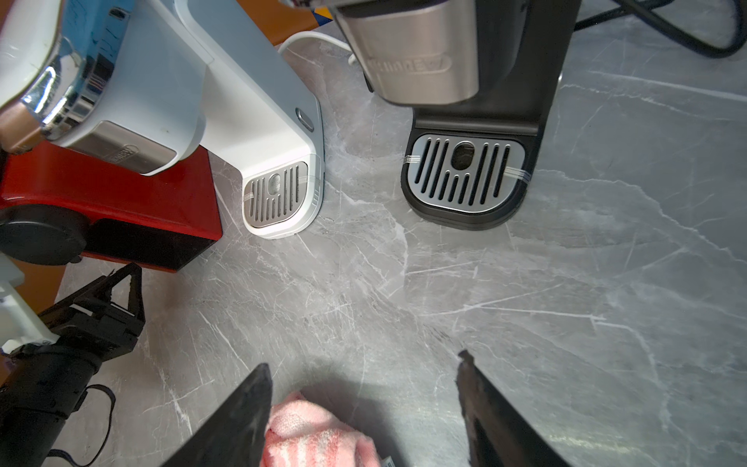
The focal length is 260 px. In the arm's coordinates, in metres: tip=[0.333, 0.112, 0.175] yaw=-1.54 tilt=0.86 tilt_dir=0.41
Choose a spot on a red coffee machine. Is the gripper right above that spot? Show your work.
Red coffee machine: pixel (79, 206)
Going straight down, the gripper lands at: (437, 344)
Error right in the picture ≈ -0.311 m
Error up in the picture ≈ 0.115 m
Picture right, in the arm's axes = (cos(yaw), sin(yaw)) = (cos(-1.54), sin(-1.54)) = (0.031, -1.000)
Picture up, in the arm's axes = (-sin(yaw), cos(yaw)) = (1.000, 0.031)
Move = error right × picture right + error up × picture up = -0.311 × (0.031, -1.000) + 0.115 × (1.000, 0.031) = (0.105, 0.315) m
New position = tip + move = (0.333, 0.112) + (0.105, 0.315) = (0.438, 0.427) m
Distance to move = √(0.105² + 0.315²) = 0.332 m
Lined up (within 0.02 m)? 0.332 ≥ 0.02, so no
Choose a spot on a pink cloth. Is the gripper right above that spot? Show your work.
Pink cloth: pixel (307, 438)
Going straight down, the gripper lands at: (437, 344)
Error right in the picture ≈ -0.104 m
Error up in the picture ≈ -0.069 m
Picture right, in the arm's axes = (cos(yaw), sin(yaw)) = (cos(-1.54), sin(-1.54)) = (0.031, -1.000)
Picture up, in the arm's axes = (-sin(yaw), cos(yaw)) = (1.000, 0.031)
Move = error right × picture right + error up × picture up = -0.104 × (0.031, -1.000) + (-0.069) × (1.000, 0.031) = (-0.072, 0.102) m
New position = tip + move = (0.333, 0.112) + (-0.072, 0.102) = (0.261, 0.214) m
Distance to move = √((-0.072)² + 0.102²) = 0.125 m
Lined up (within 0.02 m)? 0.125 ≥ 0.02, so no
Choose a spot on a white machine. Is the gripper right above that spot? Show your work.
White machine: pixel (130, 80)
Going straight down, the gripper lands at: (437, 344)
Error right in the picture ≈ -0.147 m
Error up in the picture ≈ 0.152 m
Picture right, in the arm's axes = (cos(yaw), sin(yaw)) = (cos(-1.54), sin(-1.54)) = (0.031, -1.000)
Picture up, in the arm's axes = (-sin(yaw), cos(yaw)) = (1.000, 0.031)
Move = error right × picture right + error up × picture up = -0.147 × (0.031, -1.000) + 0.152 × (1.000, 0.031) = (0.147, 0.152) m
New position = tip + move = (0.333, 0.112) + (0.147, 0.152) = (0.480, 0.264) m
Distance to move = √(0.147² + 0.152²) = 0.211 m
Lined up (within 0.02 m)? 0.211 ≥ 0.02, so no
